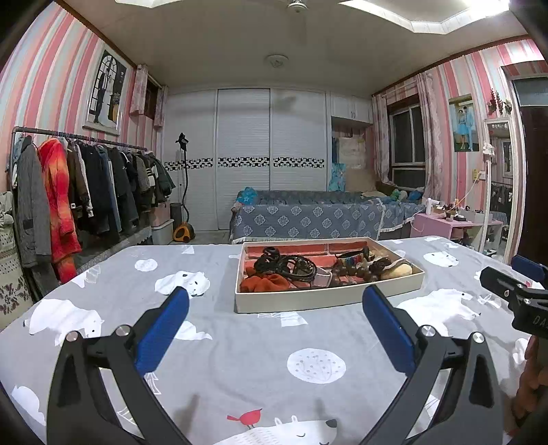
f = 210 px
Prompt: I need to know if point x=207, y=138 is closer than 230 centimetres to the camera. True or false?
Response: False

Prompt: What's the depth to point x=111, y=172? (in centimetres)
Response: 131.1 centimetres

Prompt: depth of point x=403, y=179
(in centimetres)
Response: 301.3 centimetres

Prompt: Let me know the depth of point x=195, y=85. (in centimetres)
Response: 298.5 centimetres

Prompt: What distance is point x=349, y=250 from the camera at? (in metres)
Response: 0.530 metres

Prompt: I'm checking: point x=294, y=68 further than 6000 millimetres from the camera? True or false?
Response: False

